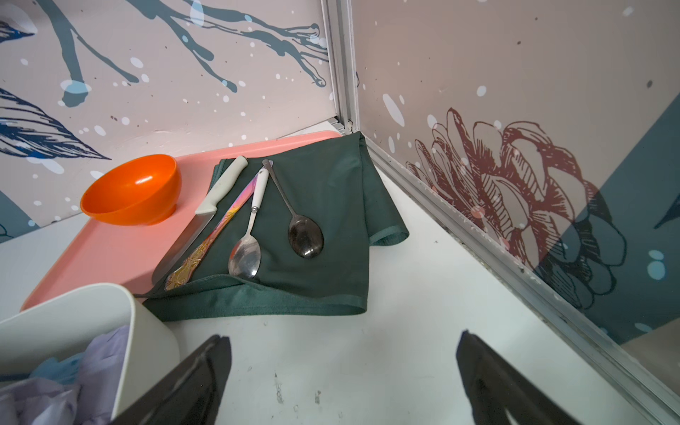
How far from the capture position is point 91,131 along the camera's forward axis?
380mm

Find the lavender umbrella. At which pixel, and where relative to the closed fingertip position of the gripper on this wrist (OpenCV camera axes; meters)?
[99, 368], offset (-0.155, 0.043, 0.057)

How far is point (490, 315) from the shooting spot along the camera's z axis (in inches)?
8.31

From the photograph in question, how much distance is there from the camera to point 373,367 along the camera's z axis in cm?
19.5

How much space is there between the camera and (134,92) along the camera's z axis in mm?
381

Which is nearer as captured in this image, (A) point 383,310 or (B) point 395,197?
(A) point 383,310

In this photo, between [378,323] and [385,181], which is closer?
[378,323]

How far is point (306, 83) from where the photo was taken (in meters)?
0.495

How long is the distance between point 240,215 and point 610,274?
0.391m

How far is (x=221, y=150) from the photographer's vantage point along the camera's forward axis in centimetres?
42.5

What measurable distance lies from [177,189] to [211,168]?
93 millimetres

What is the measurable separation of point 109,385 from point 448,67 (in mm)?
394

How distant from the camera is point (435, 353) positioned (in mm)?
196

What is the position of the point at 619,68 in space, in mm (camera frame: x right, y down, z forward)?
(189, -90, 161)

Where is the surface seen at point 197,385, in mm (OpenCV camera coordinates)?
(-48, 55, 80)

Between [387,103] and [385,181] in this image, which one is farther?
[387,103]

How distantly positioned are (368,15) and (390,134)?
17.3 cm

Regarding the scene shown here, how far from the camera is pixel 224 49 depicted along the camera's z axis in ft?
1.336
